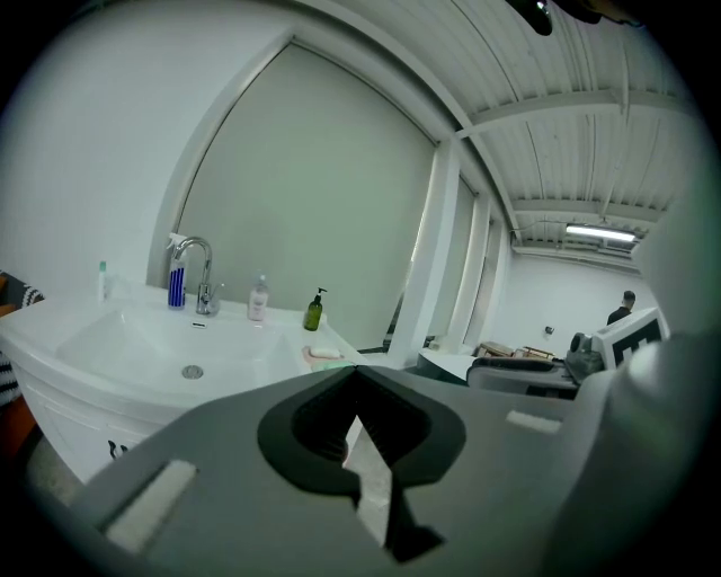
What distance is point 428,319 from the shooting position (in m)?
1.367

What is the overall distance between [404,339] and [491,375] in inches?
49.57

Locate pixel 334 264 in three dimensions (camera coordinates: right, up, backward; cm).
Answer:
(-13.1, 12.5, -102.3)

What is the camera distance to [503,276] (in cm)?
260.4

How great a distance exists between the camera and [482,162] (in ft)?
5.153

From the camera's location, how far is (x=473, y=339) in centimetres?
236.0

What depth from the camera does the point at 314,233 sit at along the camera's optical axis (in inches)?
36.15

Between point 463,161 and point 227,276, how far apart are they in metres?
2.388

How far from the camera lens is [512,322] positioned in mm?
2778

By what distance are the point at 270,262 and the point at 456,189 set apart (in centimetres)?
170.3

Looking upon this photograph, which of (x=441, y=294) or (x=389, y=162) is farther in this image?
(x=441, y=294)

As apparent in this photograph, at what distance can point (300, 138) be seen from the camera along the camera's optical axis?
2.447 feet

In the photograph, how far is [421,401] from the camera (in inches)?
2.27

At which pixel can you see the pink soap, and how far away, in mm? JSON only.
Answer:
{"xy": [326, 352], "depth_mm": 491}

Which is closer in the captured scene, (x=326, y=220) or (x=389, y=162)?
(x=326, y=220)

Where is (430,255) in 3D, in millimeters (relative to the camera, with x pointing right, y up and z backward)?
(611, 239, -1299)

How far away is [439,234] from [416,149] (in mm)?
822

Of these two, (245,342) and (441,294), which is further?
(441,294)
